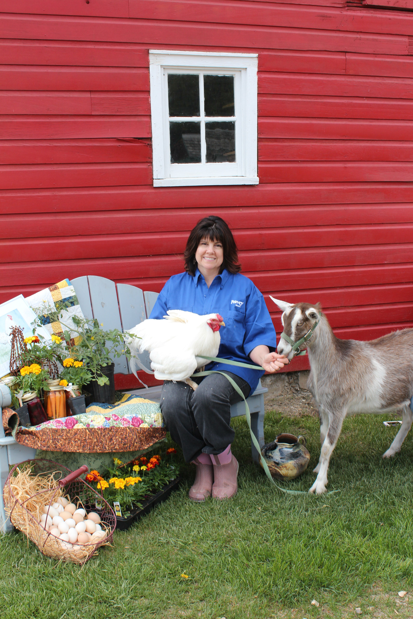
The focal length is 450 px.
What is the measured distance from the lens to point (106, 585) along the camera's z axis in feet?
6.91

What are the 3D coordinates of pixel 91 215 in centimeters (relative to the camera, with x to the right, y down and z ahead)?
(-96, -79, 381)

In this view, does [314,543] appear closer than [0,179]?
Yes

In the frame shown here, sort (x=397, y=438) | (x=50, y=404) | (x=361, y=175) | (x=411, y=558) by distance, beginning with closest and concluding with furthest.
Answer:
1. (x=411, y=558)
2. (x=50, y=404)
3. (x=397, y=438)
4. (x=361, y=175)

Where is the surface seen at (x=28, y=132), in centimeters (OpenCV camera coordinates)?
(-140, -139, 357)

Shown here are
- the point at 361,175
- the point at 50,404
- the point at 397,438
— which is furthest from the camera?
the point at 361,175

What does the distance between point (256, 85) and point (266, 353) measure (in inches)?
98.8

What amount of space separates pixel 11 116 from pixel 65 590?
3.27m

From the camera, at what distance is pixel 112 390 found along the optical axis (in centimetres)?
296

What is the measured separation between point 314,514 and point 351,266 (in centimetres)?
269

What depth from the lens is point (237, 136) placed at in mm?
4088

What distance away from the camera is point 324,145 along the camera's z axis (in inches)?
169

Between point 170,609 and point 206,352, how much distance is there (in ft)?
4.23

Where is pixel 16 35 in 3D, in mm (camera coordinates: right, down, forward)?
(-1452, -2091, 3459)

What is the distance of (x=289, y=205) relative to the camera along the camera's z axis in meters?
4.28

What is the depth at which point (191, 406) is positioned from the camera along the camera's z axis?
8.92 feet

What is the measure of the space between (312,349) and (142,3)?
306 centimetres

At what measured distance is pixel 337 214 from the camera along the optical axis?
443cm

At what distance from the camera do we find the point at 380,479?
2952 mm

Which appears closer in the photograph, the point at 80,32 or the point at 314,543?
the point at 314,543

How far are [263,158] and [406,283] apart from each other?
203cm

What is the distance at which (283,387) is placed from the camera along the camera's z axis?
4.57m
